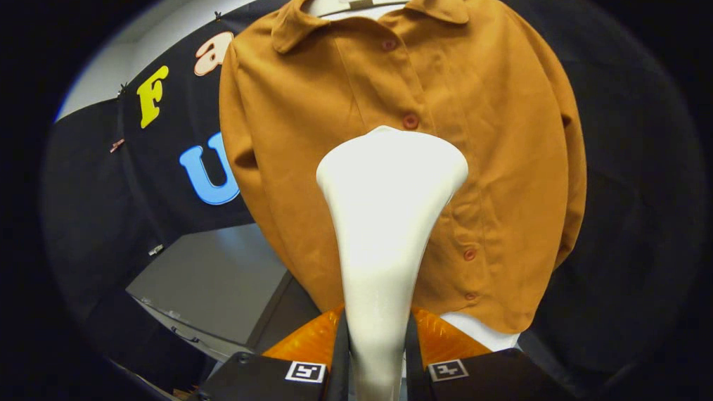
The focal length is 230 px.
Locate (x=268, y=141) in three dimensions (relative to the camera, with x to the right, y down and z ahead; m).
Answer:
(-0.102, -0.078, 0.246)

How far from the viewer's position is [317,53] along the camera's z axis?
19.9cm

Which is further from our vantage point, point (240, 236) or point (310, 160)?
point (240, 236)

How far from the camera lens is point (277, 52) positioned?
8.14 inches

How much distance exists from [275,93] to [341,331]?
0.863 feet

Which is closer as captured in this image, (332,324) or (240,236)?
(332,324)

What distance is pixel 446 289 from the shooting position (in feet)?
0.871

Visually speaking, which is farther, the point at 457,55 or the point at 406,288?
the point at 457,55

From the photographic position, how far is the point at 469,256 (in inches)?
9.67

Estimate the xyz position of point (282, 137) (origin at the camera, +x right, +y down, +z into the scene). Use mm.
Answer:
(-85, -81, 242)

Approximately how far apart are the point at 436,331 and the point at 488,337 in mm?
326

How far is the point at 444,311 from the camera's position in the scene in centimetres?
27.9

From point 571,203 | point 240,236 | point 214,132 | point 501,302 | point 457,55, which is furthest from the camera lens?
point 214,132

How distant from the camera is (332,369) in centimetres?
6.6

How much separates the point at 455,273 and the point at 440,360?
0.212m

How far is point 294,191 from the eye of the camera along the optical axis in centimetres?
26.1

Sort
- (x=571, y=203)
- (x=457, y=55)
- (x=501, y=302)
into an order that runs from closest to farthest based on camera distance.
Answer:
(x=457, y=55), (x=571, y=203), (x=501, y=302)

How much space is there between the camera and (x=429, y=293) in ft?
0.898

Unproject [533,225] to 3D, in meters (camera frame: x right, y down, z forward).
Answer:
(0.211, 0.033, 0.215)

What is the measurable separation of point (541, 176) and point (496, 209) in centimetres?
7.2

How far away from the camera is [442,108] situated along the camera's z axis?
19.6cm

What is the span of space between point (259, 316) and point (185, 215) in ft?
3.469

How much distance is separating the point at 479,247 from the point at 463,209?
0.062m
